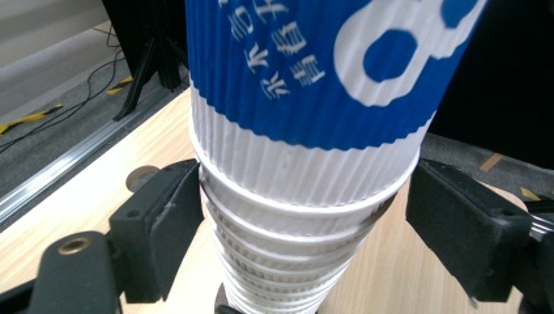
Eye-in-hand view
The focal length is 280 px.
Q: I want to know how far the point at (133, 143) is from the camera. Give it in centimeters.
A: 44.6 cm
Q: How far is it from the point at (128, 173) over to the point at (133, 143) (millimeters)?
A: 62 mm
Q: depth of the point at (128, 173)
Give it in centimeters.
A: 40.5 cm
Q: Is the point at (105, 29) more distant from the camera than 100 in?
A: No
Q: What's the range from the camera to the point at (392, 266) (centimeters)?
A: 34.6 cm
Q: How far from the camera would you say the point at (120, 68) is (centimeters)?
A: 171.8 cm
